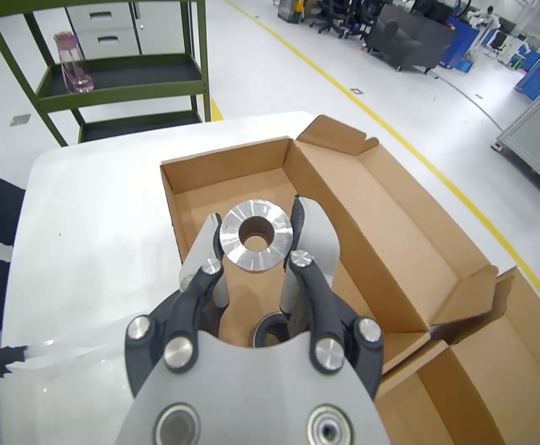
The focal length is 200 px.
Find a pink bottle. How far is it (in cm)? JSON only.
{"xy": [74, 70], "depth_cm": 72.1}
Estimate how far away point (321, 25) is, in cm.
314.0
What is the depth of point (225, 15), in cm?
303.0
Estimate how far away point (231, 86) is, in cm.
174.4
